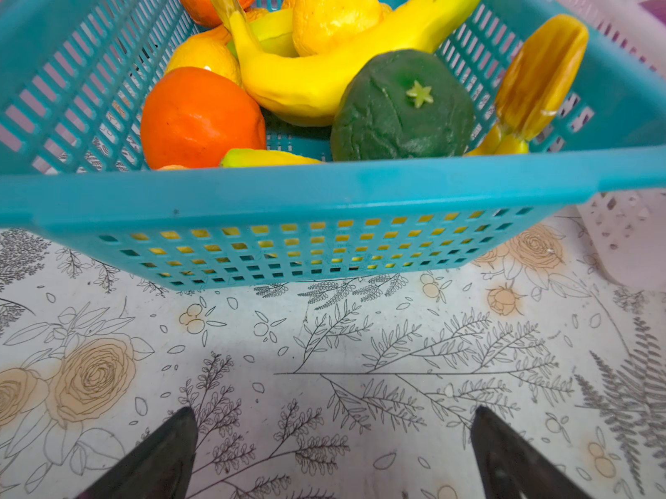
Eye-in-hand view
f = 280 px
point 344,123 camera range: 0.13 meters.
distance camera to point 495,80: 0.18 meters.
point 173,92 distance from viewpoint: 0.15 meters.
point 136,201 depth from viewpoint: 0.07 meters.
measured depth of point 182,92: 0.15 meters.
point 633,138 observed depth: 0.11 meters.
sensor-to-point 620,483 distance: 0.12 meters.
